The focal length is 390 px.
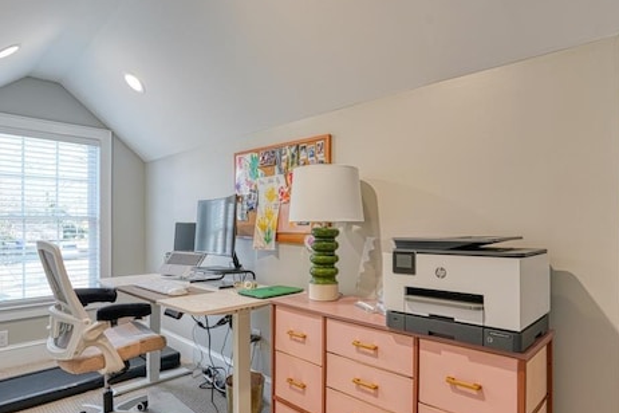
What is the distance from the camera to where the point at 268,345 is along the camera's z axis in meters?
2.72

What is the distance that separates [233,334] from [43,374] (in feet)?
6.69

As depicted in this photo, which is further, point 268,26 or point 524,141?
point 268,26

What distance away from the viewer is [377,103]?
2171 millimetres

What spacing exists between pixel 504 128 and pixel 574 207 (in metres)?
0.43

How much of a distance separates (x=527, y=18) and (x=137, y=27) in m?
2.37

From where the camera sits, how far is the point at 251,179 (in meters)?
2.92

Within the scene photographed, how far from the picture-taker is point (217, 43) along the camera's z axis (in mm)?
2454

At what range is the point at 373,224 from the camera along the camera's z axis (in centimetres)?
220

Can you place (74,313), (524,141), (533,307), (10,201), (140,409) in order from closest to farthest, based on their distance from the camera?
1. (533,307)
2. (524,141)
3. (74,313)
4. (140,409)
5. (10,201)

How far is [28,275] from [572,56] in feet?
14.0

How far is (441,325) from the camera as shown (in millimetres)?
1385

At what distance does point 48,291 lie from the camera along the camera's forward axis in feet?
11.8

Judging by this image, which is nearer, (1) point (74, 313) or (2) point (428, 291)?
(2) point (428, 291)

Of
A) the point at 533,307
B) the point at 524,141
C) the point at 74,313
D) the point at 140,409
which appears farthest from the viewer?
the point at 140,409

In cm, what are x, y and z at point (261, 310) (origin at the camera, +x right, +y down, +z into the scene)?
(-34, 75, 276)

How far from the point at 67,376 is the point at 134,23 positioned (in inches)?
106

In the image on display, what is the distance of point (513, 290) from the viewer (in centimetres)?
123

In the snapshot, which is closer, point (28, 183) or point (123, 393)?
point (123, 393)

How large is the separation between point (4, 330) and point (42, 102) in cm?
209

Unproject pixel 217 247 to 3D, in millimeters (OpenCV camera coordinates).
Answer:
(-665, 300, 2790)

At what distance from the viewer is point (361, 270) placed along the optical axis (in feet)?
7.36

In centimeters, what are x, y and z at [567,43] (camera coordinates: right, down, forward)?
(100, -63, 152)
